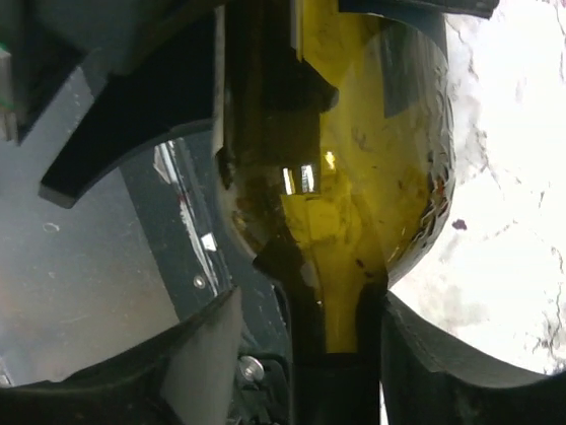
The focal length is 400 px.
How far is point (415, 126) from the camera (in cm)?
10.3
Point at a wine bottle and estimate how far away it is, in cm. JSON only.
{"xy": [335, 191], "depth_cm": 9.9}
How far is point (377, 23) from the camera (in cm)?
9.5
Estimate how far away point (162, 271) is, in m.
0.389
